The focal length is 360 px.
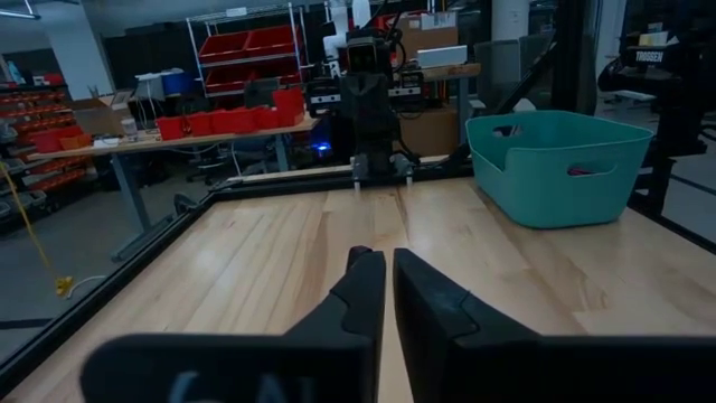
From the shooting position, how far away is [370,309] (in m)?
0.068

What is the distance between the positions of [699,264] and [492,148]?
371 mm

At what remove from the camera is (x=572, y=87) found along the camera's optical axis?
2.211 feet

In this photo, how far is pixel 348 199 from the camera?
70.5cm

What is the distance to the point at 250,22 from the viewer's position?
4.158 m

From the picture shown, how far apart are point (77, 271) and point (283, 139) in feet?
5.505

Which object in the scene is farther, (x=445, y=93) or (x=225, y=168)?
(x=225, y=168)

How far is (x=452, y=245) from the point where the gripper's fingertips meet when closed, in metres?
0.404

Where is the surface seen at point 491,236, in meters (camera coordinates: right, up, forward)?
(0.184, -0.044, 0.507)

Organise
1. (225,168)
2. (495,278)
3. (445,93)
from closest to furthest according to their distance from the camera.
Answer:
1. (495,278)
2. (445,93)
3. (225,168)

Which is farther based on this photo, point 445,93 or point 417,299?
point 445,93

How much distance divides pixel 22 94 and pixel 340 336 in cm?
493.1

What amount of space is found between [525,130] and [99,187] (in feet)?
16.032

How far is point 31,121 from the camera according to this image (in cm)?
354.4

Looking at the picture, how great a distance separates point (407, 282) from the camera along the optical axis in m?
0.086

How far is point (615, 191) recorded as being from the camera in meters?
0.474

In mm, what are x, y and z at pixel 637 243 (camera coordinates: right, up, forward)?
(348, -48, 451)

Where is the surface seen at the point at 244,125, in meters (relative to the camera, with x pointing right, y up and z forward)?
(-0.689, 0.469, 2.147)

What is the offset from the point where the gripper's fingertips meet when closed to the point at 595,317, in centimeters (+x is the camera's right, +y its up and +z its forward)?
(21.2, -8.7, 23.0)

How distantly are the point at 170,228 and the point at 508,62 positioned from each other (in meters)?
2.621

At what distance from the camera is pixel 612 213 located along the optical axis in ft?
1.611

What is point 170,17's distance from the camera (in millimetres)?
4194

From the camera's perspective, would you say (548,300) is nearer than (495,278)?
Yes

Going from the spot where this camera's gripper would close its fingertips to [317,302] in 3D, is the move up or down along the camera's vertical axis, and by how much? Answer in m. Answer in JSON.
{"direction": "down", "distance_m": 0.091}

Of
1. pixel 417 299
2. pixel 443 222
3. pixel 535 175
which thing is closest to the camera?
pixel 417 299

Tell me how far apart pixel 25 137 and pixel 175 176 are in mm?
1397

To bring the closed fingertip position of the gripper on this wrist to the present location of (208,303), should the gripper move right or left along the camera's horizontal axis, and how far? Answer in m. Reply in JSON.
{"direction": "left", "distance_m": 0.190}
